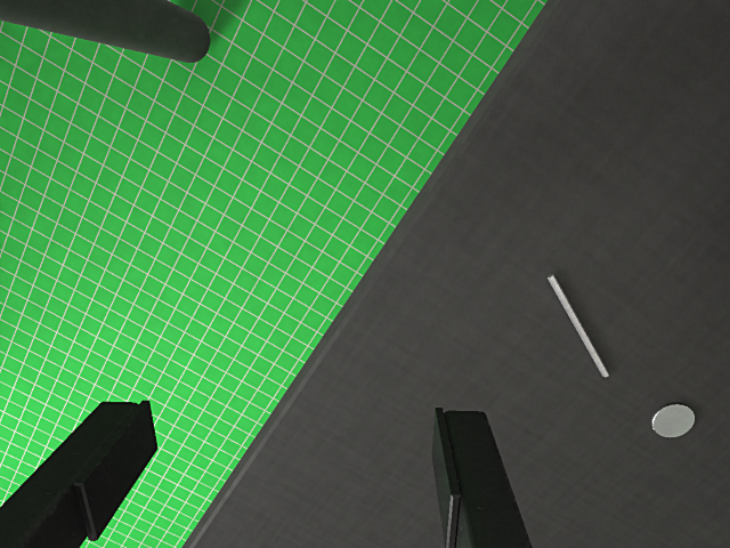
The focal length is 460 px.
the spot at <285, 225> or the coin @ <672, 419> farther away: The spot at <285, 225>.
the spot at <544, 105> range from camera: 6.8 inches.
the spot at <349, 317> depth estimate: 8.1 inches.
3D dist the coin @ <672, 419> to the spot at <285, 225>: 33.9 inches.
